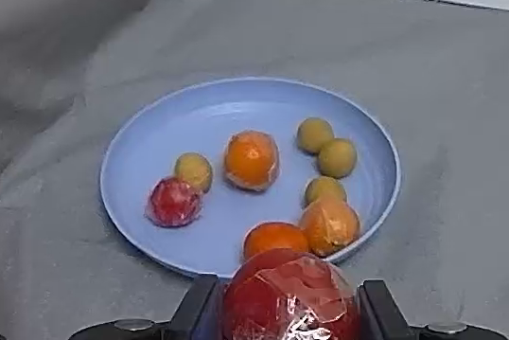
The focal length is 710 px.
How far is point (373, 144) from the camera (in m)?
0.492
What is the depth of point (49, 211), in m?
0.459
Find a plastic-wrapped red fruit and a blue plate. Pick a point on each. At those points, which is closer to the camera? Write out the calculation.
Plastic-wrapped red fruit: at (291, 319), depth ≈ 12.4 cm
Blue plate: at (149, 139), depth ≈ 50.5 cm
Comparison: 12.4 < 50.5
Closer: plastic-wrapped red fruit
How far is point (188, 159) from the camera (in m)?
0.470
